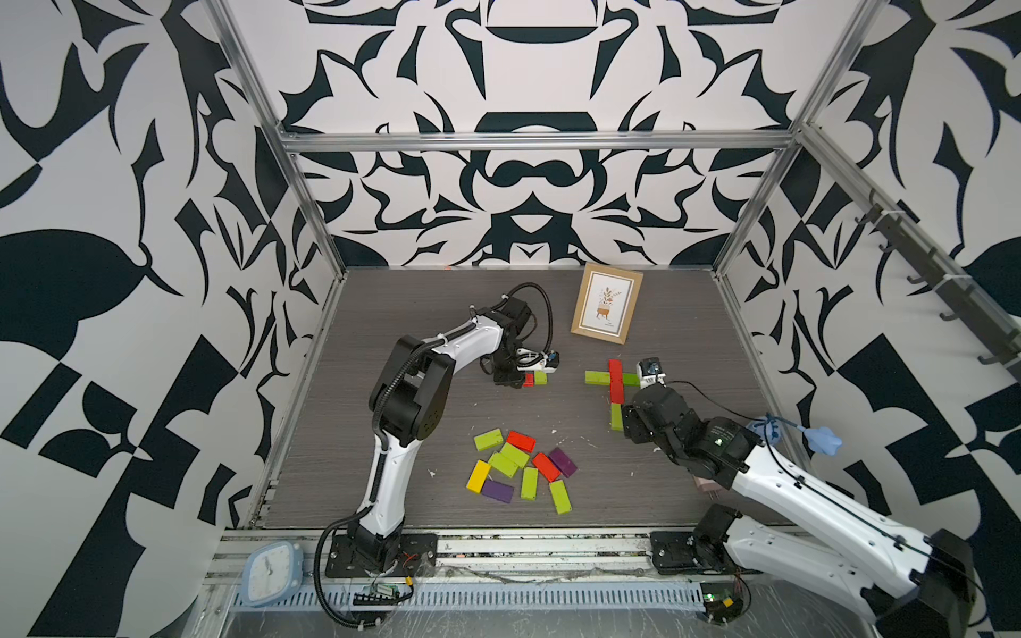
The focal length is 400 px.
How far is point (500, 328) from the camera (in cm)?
72.7
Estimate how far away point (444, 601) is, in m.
0.714
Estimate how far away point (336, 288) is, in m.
1.247
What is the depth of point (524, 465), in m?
0.854
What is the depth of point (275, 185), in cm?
98.2
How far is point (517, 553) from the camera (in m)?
0.770
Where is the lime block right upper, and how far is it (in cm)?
(592, 377), 98.5 cm
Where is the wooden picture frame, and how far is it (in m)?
(606, 302), 1.035 m
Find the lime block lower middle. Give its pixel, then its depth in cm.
(530, 475), 84.4 cm
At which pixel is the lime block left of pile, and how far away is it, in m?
(490, 439), 0.891 m
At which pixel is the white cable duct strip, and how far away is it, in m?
(524, 597), 0.719 m
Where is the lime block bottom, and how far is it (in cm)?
(558, 488), 82.5 cm
